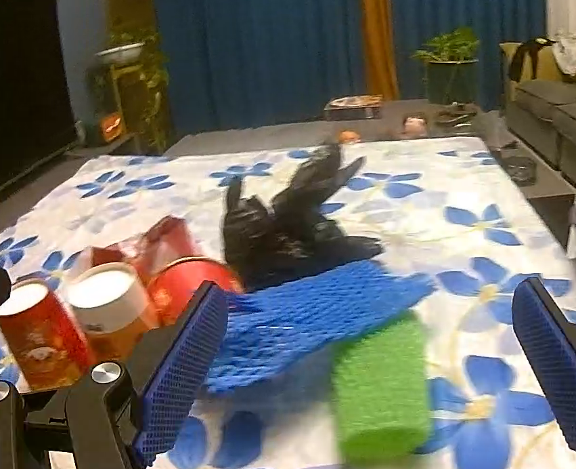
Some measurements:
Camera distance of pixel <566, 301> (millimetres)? I'd say 275 mm.
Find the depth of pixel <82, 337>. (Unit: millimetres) Maybe 284 mm.
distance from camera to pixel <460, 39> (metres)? Pixel <460, 39> sits about 1.268 m away.
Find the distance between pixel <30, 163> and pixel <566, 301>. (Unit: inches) roughly 79.3 in
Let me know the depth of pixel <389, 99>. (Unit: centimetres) Estimated at 314.0 cm.
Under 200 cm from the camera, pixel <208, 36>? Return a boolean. False
